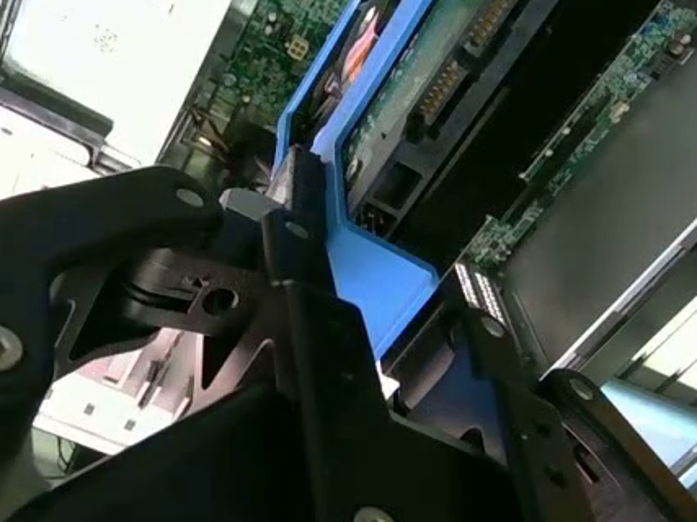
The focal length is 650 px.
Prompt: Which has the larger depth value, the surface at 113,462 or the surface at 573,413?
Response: surface at 573,413

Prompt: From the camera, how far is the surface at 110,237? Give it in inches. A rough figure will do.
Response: 4

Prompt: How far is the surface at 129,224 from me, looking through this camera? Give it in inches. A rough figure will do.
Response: 4

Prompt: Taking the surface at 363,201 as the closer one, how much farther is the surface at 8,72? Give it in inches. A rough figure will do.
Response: 5

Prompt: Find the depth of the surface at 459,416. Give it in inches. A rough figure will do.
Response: 4

